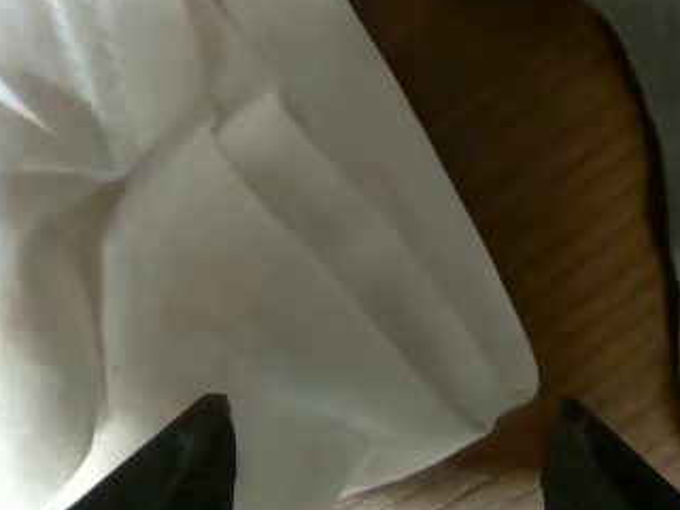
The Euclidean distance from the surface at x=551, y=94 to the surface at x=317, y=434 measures sixty-nine millimetres.
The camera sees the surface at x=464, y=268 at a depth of one hundred fourteen millimetres.
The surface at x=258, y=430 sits one hundred twenty-one millimetres from the camera.
